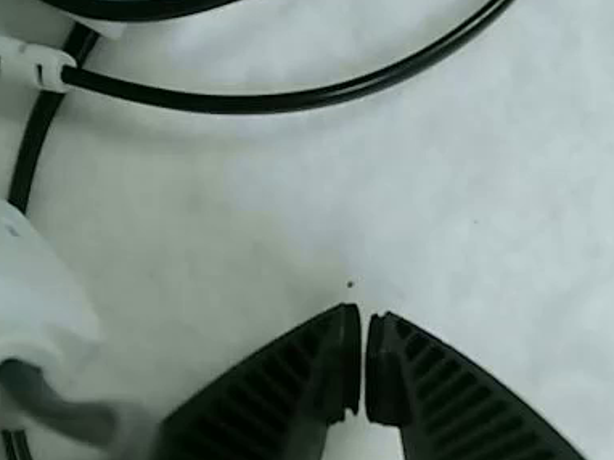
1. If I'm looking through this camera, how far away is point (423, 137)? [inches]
Around 5.5 inches
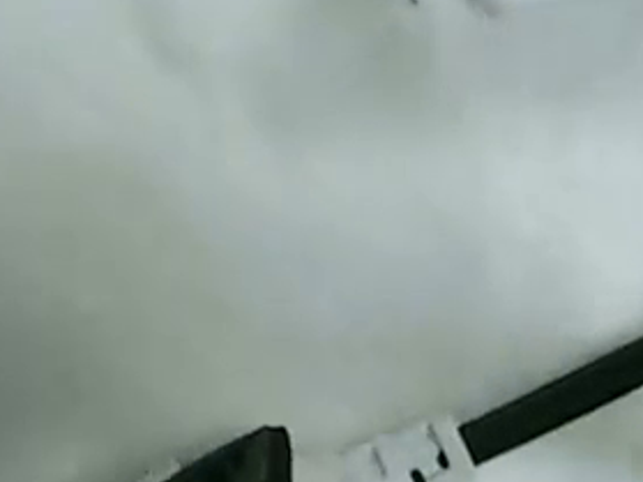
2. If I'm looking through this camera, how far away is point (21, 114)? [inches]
Around 4.5 inches
